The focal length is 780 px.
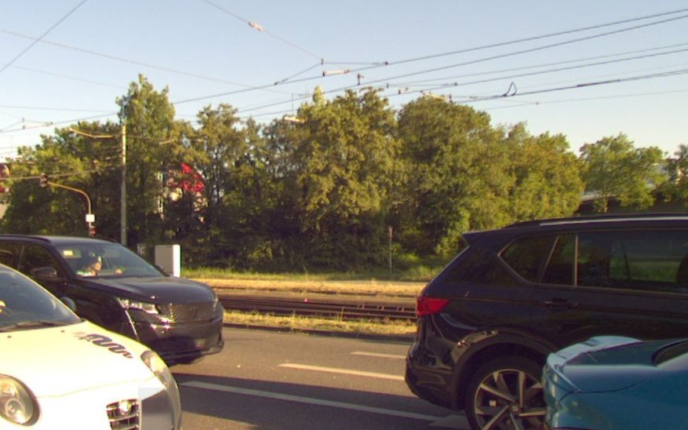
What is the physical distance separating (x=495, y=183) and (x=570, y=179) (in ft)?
52.5

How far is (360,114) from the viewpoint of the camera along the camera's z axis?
163 feet

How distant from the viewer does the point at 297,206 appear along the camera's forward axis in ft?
162

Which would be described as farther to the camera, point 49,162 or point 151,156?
point 49,162

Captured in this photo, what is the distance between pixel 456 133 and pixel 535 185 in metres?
16.4

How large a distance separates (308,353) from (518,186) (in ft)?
177

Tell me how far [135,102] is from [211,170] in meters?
9.37

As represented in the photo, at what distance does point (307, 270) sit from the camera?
159 ft

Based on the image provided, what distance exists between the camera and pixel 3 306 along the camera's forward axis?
5805 millimetres

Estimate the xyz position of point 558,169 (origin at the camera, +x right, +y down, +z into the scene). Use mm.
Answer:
(16155, -3386, 63598)

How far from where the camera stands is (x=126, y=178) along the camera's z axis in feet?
195

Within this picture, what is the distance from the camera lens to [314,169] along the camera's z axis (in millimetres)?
47435

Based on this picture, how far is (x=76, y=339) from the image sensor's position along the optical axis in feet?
14.8

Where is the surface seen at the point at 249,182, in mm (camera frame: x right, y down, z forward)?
(-6800, -2283, 56432)

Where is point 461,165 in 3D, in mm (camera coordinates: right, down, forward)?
(6834, -2823, 48513)

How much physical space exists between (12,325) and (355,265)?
142ft

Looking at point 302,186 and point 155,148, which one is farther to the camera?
point 155,148

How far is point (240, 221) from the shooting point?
170 feet

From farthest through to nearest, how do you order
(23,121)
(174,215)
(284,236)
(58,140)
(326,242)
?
(58,140) → (174,215) → (284,236) → (326,242) → (23,121)

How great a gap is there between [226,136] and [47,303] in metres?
50.8

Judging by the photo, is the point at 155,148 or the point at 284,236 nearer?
the point at 284,236

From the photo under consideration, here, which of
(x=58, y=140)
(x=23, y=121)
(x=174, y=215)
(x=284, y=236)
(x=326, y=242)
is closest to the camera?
(x=23, y=121)

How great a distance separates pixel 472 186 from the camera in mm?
48714
